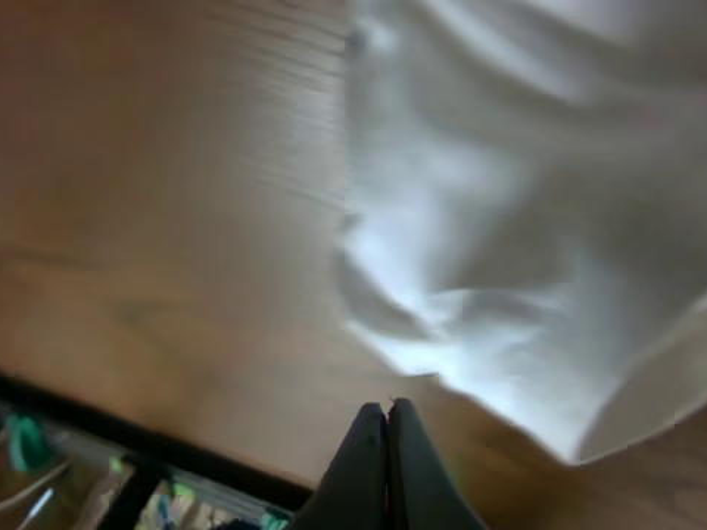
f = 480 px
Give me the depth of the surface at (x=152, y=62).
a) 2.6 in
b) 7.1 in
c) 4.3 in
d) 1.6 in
b
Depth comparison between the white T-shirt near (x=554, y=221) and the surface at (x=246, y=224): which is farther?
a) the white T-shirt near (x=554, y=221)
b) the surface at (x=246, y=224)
b
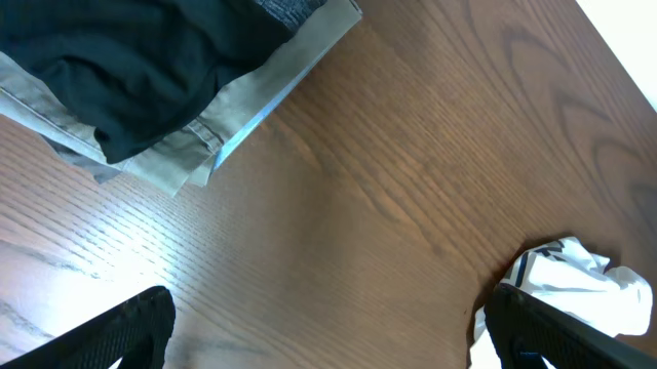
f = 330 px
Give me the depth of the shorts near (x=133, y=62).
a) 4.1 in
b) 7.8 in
b
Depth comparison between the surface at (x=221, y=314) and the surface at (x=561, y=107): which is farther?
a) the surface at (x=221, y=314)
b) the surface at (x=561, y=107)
b
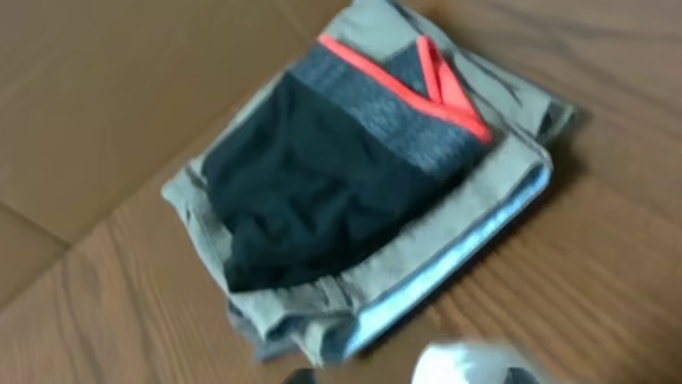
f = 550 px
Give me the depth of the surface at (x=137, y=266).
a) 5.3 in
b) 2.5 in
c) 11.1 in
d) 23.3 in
d
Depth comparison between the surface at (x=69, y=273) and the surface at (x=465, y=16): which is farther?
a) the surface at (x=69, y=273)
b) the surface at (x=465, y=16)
a
